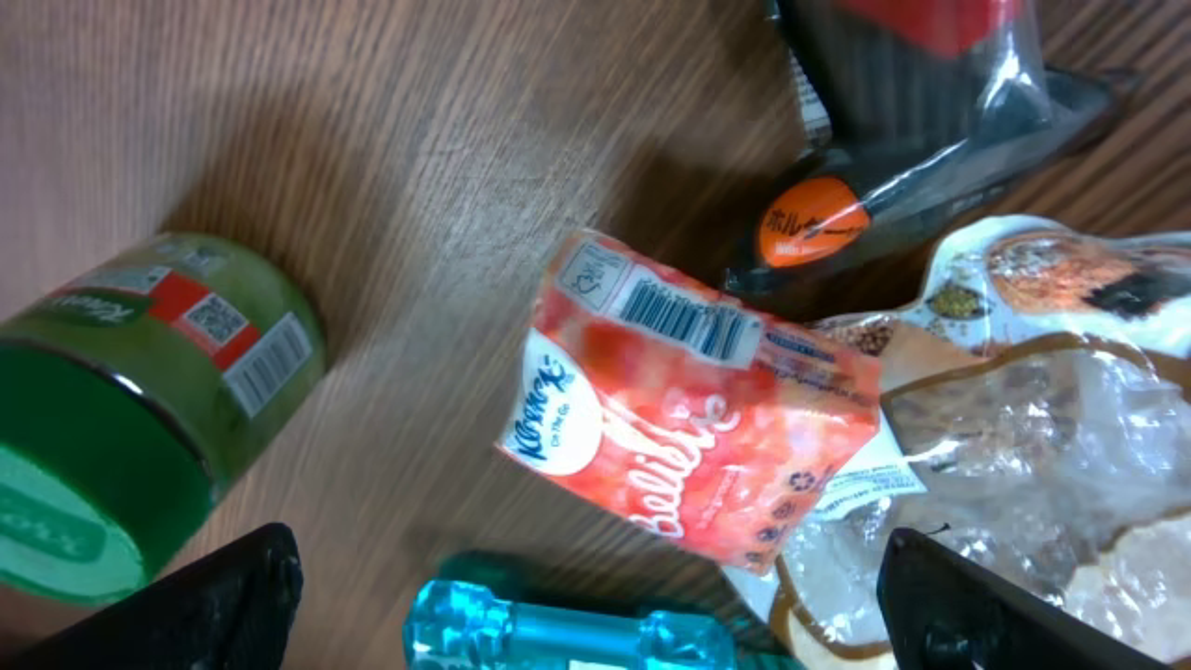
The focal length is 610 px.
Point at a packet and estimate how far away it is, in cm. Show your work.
Location: (693, 417)
Edges: (526, 337), (829, 476)
Apparent size = √((829 - 526)² + (476 - 337)²) = 333 px
True size ≈ 6.7 cm
Depth = focal length · true size / apparent size = 610 · 6.7 / 333 = 12.3 cm
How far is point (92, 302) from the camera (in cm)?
14.5
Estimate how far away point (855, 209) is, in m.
0.10
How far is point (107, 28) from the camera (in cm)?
15.1
